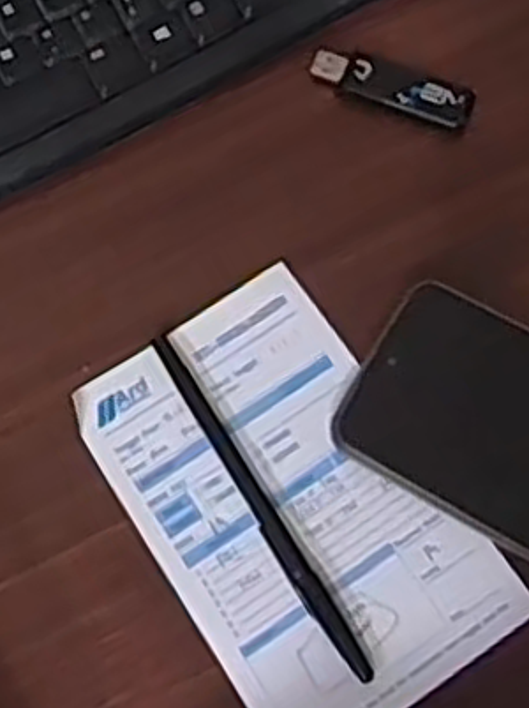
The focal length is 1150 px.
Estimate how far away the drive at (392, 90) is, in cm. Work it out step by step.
Edges: (311, 58), (471, 117)
True size ≈ 7.3 cm
Size in pixels = √((471 - 311)² + (117 - 58)²) = 171 px
Distance = focal length × true size / size in pixels = 1150 × 7.3 / 171 = 49.1 cm
